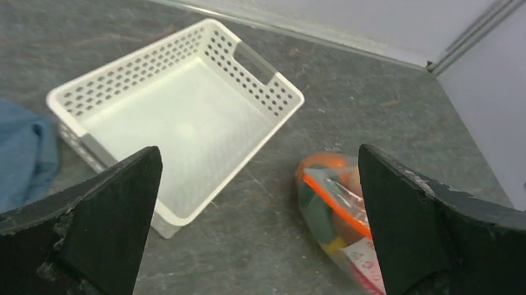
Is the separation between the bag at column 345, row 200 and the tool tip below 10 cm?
No
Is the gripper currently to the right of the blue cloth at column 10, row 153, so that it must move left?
Yes
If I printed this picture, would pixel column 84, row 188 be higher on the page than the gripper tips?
No
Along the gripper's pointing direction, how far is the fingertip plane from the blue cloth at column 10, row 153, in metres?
0.102 m
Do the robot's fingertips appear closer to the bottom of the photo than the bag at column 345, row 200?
No
